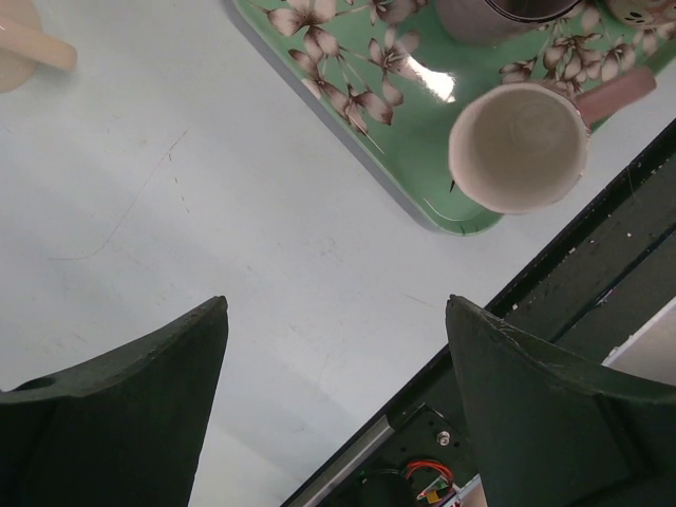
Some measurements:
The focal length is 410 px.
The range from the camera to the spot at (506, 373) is 9.5 cm.
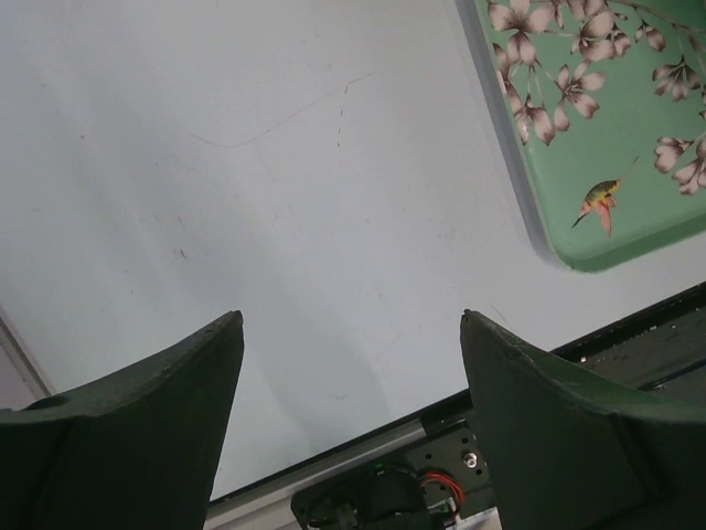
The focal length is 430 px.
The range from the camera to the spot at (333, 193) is 38.8 cm.
